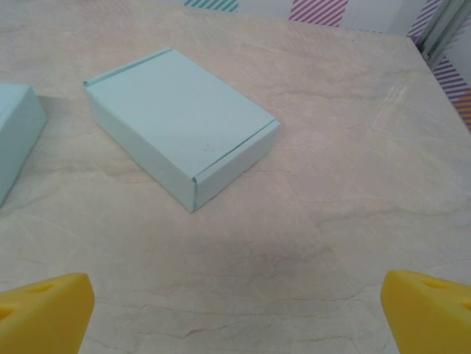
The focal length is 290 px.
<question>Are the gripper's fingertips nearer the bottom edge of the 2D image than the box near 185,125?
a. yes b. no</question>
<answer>a.</answer>
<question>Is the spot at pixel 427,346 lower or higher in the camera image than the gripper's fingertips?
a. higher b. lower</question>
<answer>b.</answer>
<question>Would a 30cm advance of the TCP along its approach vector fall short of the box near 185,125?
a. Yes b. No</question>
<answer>b.</answer>
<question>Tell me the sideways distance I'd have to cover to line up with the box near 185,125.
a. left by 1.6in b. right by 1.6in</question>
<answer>a.</answer>
